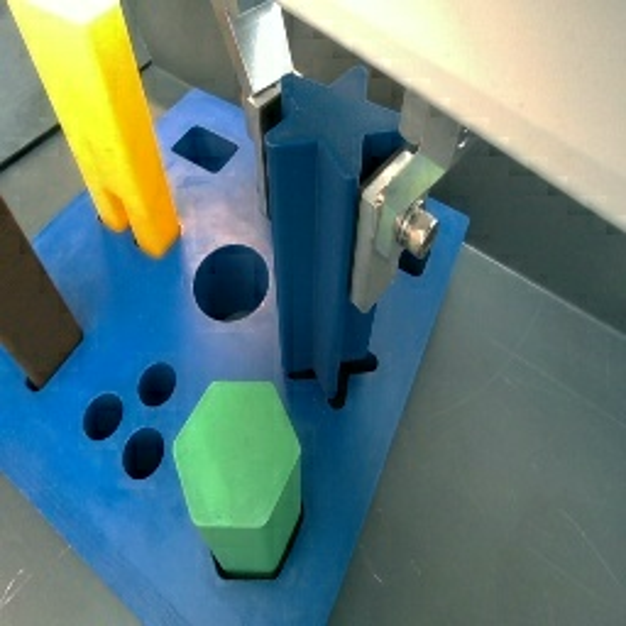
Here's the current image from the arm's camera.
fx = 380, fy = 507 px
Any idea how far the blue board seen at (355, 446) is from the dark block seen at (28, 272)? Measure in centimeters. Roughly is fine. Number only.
16

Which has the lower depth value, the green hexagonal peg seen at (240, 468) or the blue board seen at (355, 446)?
green hexagonal peg

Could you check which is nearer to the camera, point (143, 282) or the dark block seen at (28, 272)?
dark block seen at (28, 272)

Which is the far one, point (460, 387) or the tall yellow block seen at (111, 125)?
point (460, 387)

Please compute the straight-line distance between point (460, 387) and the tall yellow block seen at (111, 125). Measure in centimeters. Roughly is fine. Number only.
23

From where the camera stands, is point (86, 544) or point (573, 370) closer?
point (86, 544)

